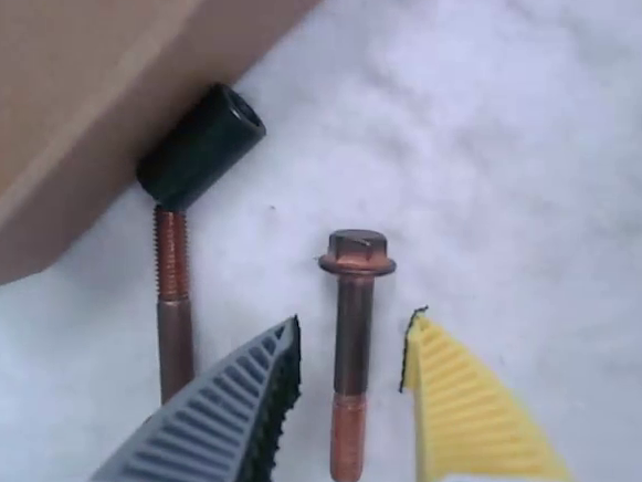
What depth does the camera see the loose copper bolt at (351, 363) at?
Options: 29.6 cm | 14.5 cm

14.5 cm

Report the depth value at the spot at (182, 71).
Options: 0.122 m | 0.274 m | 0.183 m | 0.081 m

0.122 m

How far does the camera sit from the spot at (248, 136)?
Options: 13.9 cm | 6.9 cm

13.9 cm

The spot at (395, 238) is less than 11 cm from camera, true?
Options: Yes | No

No

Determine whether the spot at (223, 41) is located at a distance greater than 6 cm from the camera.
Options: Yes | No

Yes

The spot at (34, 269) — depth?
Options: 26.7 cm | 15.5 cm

15.5 cm

